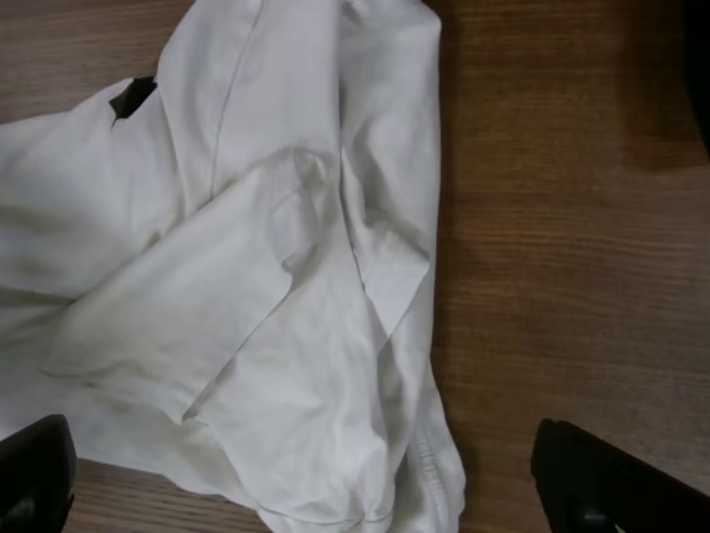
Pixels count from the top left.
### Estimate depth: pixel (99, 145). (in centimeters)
Pixel (99, 145) lies at roughly 25.0 cm from the camera.

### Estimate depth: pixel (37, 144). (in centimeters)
Pixel (37, 144) lies at roughly 25.6 cm from the camera.

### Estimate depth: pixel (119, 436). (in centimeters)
Pixel (119, 436) lies at roughly 26.6 cm from the camera.

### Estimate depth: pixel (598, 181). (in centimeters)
Pixel (598, 181) lies at roughly 22.3 cm from the camera.

